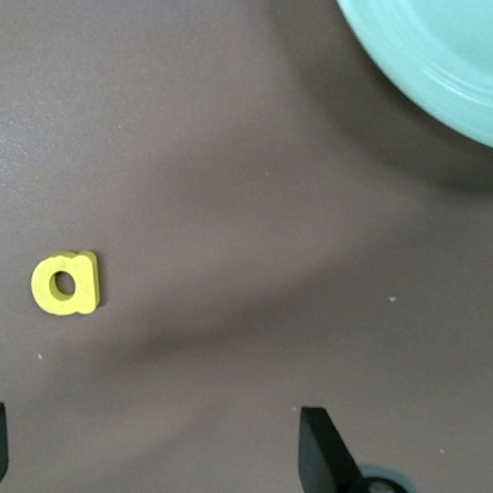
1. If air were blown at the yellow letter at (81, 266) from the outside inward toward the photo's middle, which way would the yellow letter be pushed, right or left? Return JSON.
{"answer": "right"}
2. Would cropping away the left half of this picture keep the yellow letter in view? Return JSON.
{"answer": "no"}
